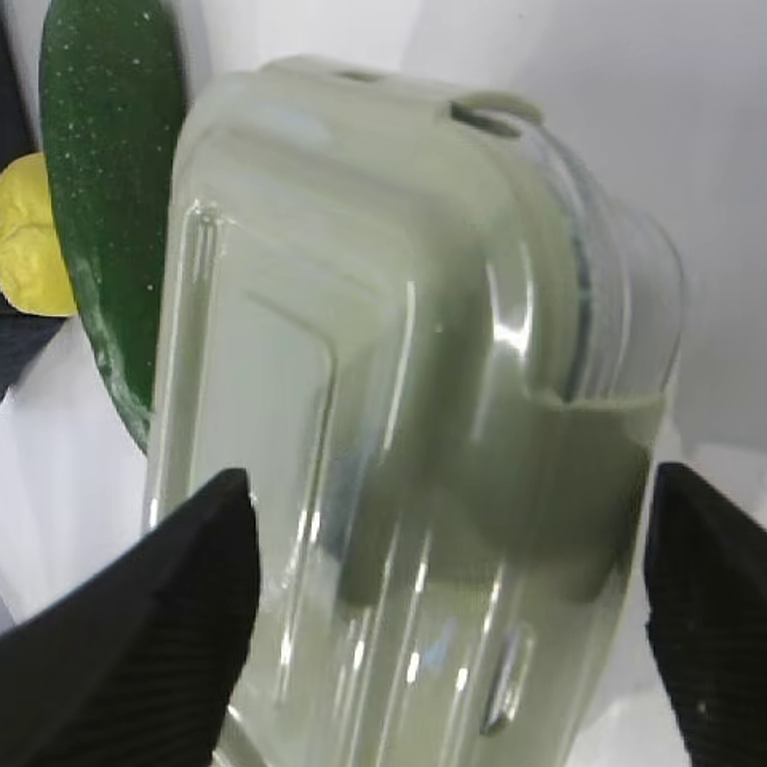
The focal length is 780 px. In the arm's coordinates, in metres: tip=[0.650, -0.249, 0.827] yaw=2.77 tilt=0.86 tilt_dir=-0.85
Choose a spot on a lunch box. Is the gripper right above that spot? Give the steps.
Lunch box: pixel (385, 400)
Going straight down, the gripper lands at: (446, 519)
Offset right in the picture ≈ 0.004 m
Offset up in the picture ≈ 0.021 m
Picture right, in the arm's axes = (cos(yaw), sin(yaw)) = (cos(2.77), sin(2.77)) = (-0.932, 0.363)
Picture up, in the arm's axes = (-sin(yaw), cos(yaw)) = (-0.363, -0.932)
Move = offset right * picture right + offset up * picture up = 0.004 * (-0.932, 0.363) + 0.021 * (-0.363, -0.932) = (-0.011, -0.018) m
Target = tip + move = (0.650, -0.249) + (-0.011, -0.018) = (0.639, -0.267) m
Distance to move = sqrt((-0.011)^2 + (-0.018)^2) = 0.021 m
Lined up (within 0.02 m)? 0.021 >= 0.02, so no
